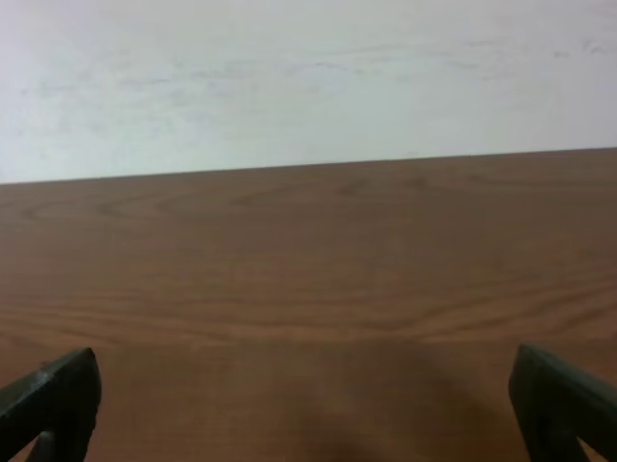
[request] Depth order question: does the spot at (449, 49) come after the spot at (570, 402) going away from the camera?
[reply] yes
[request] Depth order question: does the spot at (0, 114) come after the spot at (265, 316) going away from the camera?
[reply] yes
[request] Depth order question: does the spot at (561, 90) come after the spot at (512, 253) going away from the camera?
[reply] yes
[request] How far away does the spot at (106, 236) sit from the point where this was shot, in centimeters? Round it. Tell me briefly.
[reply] Around 49 centimetres.
